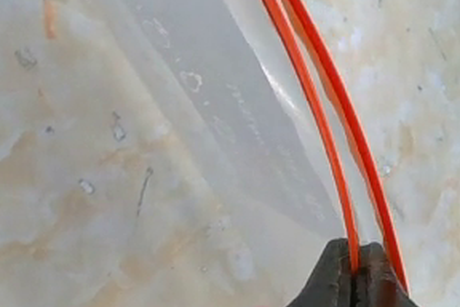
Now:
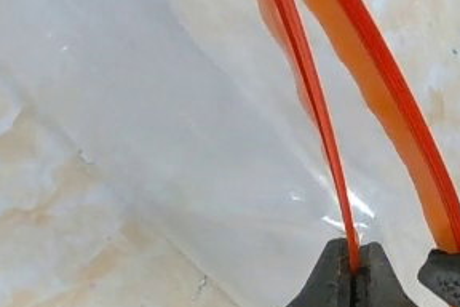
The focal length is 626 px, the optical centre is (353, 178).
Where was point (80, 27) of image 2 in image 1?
[82, 49]
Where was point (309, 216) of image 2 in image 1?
[297, 248]
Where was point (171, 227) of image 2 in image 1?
[170, 261]
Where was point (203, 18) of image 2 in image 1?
[200, 45]
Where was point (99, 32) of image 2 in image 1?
[101, 55]
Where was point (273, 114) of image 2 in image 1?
[265, 145]
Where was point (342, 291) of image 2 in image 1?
on the gripper
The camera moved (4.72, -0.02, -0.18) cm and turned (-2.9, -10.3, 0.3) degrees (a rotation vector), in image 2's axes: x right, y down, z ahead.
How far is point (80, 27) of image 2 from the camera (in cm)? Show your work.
Same point in image 1: (82, 49)
Lens distortion: small
Corrected for the turn = (82, 49) rotated by (2.9, 10.3, -0.3) degrees = (204, 25)
Shift in x = 204 - 80 = 124 px
Pixels from centre = 204 - 353 = -149 px
Depth = (focal length * move right - pixels from centre * move ahead) / shift = (626 * 4.72 - (-149) * (-0.18)) / 124 = (2954.72 - 26.82) / 124 = 2927.9 / 124 = 23.6 cm
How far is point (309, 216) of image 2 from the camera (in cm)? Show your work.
Same point in image 1: (297, 248)
Lens distortion: small
Corrected for the turn = (297, 248) rotated by (2.9, 10.3, -0.3) degrees = (410, 216)
Shift in x = 410 - 309 = 101 px
Pixels from centre = 410 - 353 = 57 px
Depth = (focal length * move right - pixels from centre * move ahead) / shift = (626 * 4.72 - 57 * (-0.18)) / 101 = (2954.72 - (-10.26)) / 101 = 2964.98 / 101 = 29.4 cm
